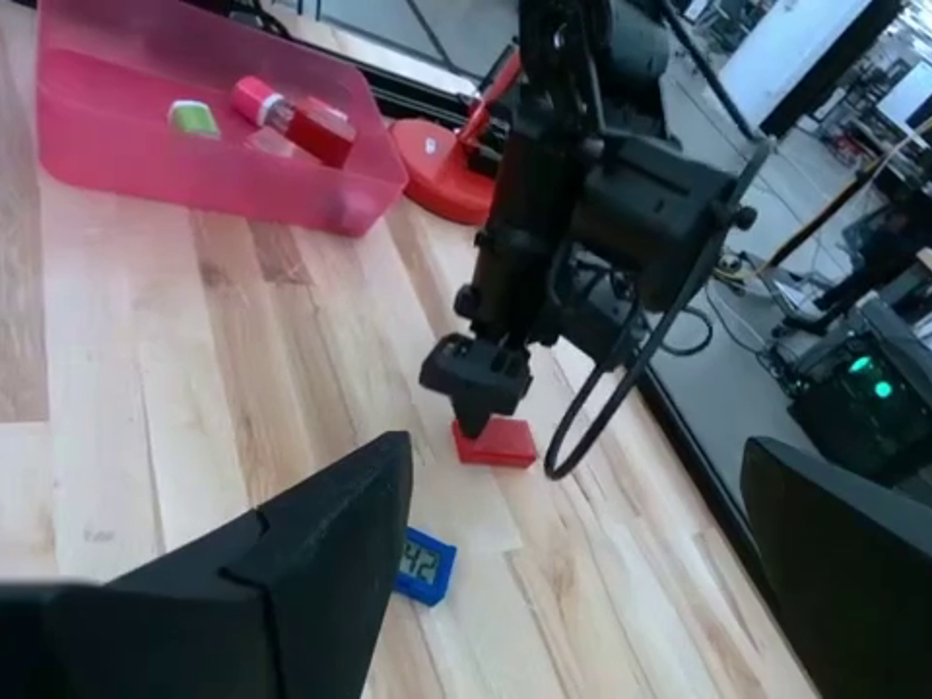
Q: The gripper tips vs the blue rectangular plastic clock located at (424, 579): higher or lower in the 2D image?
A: higher
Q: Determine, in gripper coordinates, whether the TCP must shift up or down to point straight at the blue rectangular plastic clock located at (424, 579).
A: down
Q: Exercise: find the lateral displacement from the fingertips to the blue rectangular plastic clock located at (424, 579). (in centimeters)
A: 6.6 centimeters to the left
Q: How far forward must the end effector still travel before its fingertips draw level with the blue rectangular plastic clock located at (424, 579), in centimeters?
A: 19.5 centimeters
